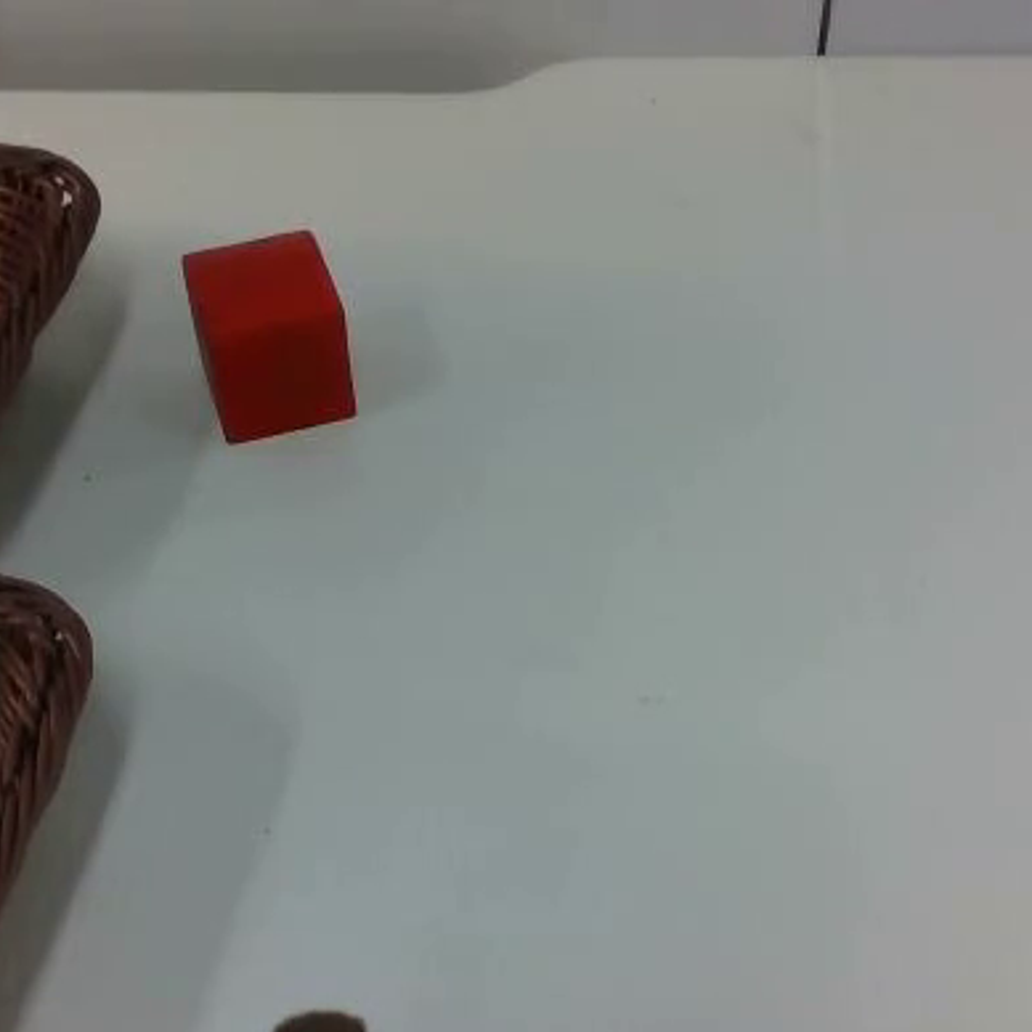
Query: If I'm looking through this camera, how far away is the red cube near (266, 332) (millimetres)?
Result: Depth: 550 mm.
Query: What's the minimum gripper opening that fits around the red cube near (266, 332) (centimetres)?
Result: It's about 5.1 cm across.
